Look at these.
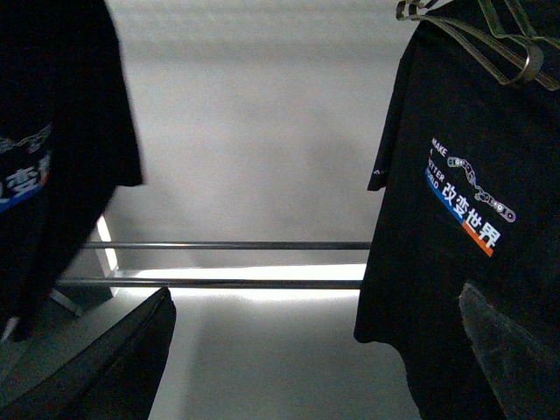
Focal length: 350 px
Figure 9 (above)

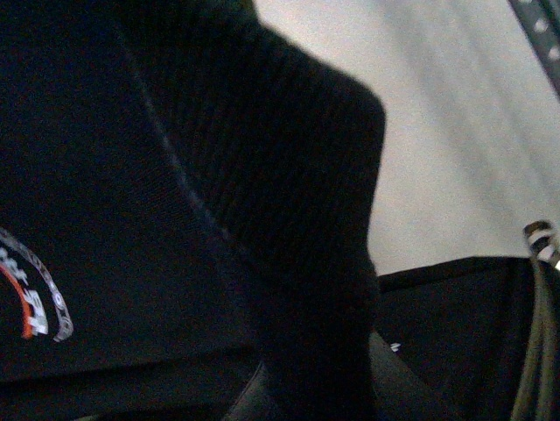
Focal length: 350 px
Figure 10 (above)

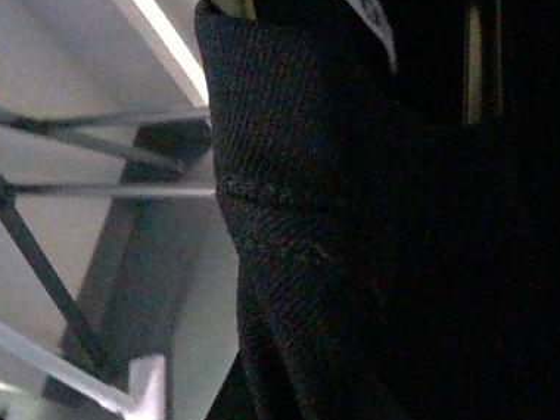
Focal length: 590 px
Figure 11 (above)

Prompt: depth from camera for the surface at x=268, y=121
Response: 70 millimetres

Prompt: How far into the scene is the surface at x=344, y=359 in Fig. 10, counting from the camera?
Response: 70 millimetres

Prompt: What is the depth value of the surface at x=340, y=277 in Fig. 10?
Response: 69 millimetres

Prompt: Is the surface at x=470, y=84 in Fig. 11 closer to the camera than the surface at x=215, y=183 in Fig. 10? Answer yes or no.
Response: no

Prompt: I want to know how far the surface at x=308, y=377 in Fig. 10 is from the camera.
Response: 67 millimetres

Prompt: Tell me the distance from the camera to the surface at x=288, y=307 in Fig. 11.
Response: 69 millimetres

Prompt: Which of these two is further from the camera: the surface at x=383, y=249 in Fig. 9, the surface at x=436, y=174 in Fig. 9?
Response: the surface at x=383, y=249 in Fig. 9

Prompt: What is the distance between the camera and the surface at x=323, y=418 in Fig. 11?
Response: 69 millimetres

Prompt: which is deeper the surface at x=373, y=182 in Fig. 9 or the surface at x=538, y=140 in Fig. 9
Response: the surface at x=373, y=182 in Fig. 9

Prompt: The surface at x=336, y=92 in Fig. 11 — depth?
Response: 71 millimetres

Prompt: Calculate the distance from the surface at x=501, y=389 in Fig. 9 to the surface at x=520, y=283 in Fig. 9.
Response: 410 millimetres

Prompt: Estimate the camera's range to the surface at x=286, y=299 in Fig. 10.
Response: 68 millimetres

